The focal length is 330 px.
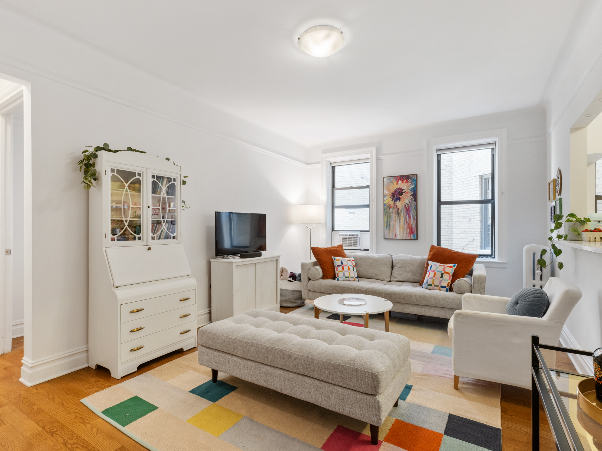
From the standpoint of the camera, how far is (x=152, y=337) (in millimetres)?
2764

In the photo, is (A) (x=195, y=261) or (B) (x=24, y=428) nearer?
(B) (x=24, y=428)

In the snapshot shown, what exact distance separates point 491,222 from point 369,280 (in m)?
1.94

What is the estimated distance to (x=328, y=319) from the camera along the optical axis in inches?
161

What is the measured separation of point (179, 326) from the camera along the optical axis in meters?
3.00

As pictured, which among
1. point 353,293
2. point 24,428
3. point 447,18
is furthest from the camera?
point 353,293

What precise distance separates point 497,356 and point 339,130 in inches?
156

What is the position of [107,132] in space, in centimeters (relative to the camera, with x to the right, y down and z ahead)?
(-176, -84, 296)

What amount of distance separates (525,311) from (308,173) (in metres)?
4.38

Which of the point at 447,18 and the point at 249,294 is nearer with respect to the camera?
the point at 447,18

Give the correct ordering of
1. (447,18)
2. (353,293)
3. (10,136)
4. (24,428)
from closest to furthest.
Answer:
(24,428), (447,18), (10,136), (353,293)

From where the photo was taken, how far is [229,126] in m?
4.40

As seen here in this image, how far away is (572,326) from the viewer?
9.64 feet

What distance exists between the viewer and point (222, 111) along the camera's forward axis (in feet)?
14.1

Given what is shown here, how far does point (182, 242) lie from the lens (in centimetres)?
362

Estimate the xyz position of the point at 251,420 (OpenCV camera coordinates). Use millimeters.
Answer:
(-300, 1176, 1982)

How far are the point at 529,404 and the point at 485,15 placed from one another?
8.96 feet

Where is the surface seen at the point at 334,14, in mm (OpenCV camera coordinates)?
(243, -1530, 2382)

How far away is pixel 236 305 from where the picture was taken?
3799mm

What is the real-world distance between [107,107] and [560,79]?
4.34m

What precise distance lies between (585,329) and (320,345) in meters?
2.09

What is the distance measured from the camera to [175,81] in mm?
3466

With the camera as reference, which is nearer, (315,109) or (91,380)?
(91,380)
